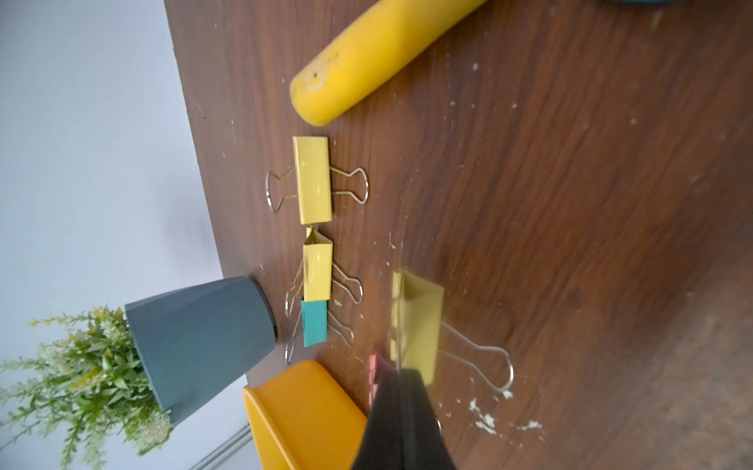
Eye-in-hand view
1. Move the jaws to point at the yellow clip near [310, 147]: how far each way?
left: 4.9 cm / up: 6.2 cm
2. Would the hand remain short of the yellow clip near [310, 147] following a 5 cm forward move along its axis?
yes
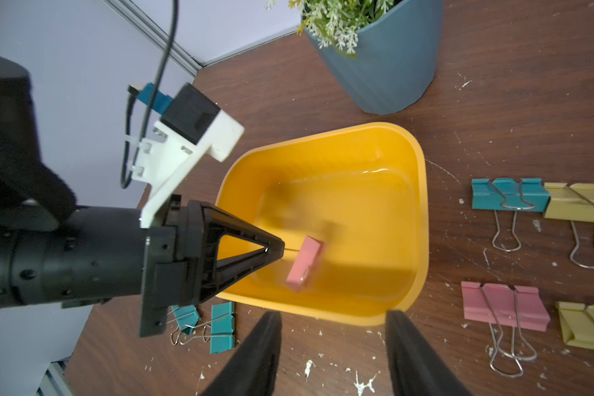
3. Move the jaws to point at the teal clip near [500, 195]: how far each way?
right: 15.1 cm / up: 0.1 cm
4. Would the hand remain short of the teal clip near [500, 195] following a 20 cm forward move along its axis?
no
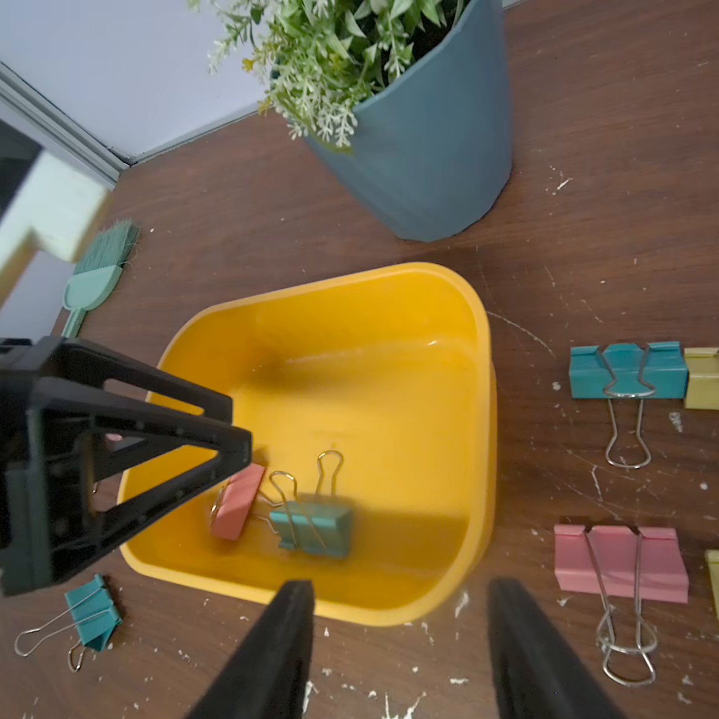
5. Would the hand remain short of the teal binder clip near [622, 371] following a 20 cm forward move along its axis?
no
